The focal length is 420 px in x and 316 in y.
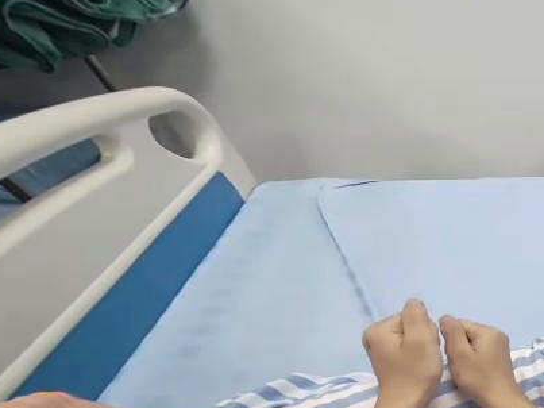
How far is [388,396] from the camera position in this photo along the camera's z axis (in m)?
0.29

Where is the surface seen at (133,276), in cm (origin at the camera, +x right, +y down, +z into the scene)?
(-15.8, 12.4, 67.5)

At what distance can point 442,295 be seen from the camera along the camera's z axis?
1.831 ft

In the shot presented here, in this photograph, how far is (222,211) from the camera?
893 mm

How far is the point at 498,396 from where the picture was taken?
0.28m

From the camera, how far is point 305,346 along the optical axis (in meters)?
0.55

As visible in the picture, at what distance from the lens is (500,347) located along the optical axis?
316 mm

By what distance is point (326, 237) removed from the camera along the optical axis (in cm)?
76.6

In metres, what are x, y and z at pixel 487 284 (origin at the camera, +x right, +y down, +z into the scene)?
(0.273, 0.138, 0.553)

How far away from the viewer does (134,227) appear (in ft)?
2.28

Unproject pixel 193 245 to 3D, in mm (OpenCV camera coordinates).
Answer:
(-111, 87, 806)

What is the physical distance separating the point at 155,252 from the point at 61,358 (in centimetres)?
20.9

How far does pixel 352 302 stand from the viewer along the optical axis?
0.60 meters
